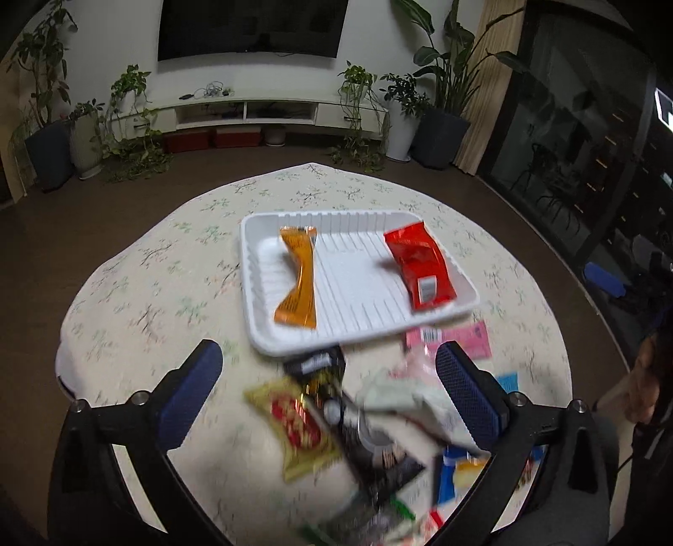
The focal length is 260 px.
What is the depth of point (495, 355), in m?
0.272
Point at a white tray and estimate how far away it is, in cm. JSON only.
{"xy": [362, 273], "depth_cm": 33.7}
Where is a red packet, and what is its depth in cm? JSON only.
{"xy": [421, 264], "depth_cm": 31.3}
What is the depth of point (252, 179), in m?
0.469
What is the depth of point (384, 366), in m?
0.248
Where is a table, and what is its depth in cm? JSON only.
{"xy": [168, 260], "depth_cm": 29.3}
